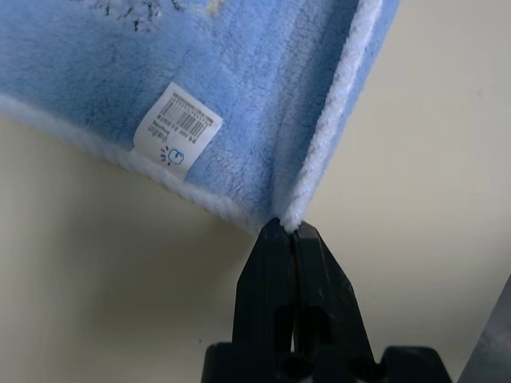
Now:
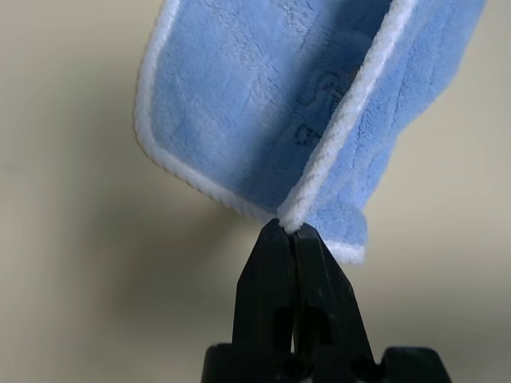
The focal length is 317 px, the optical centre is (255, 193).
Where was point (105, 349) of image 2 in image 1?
[17, 304]
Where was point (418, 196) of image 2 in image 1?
[391, 75]
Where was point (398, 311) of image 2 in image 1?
[377, 222]
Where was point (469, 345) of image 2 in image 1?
[462, 251]
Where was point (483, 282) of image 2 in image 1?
[476, 177]
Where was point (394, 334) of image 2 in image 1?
[374, 249]
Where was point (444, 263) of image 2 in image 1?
[428, 159]
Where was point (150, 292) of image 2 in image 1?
[59, 229]
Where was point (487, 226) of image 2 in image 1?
[479, 107]
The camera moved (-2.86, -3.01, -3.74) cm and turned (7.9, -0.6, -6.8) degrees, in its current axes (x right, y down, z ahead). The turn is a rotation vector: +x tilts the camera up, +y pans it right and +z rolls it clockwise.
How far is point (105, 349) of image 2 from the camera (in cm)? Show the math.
Same point in image 1: (17, 304)
Lens distortion: small
Without the rotation = (17, 304) rotated by (-7.9, 0.6, 6.8) degrees = (-5, 324)
Shift in x = -5 − 105 = -110 px
Pixels from centre = -5 − 255 = -260 px
Depth = (focal length × move right − pixels from centre × move ahead) / shift = (317 × (-2.86) − (-260) × (-3.74)) / (-110) = (-906.62 − 972.4) / (-110) = -1879.02 / (-110) = 17.1 cm
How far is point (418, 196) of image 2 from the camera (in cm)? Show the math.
Same point in image 1: (391, 75)
Lens distortion: small
Without the rotation = (391, 75) rotated by (-7.9, 0.6, 6.8) degrees = (400, 138)
Shift in y = 138 − 196 = -58 px
Pixels from centre = 138 − 193 = -55 px
Depth = (focal length × move down − pixels from centre × move ahead) / shift = (317 × (-3.01) − (-55) × (-3.74)) / (-58) = (-954.17 − 205.7) / (-58) = -1159.87 / (-58) = 20.0 cm
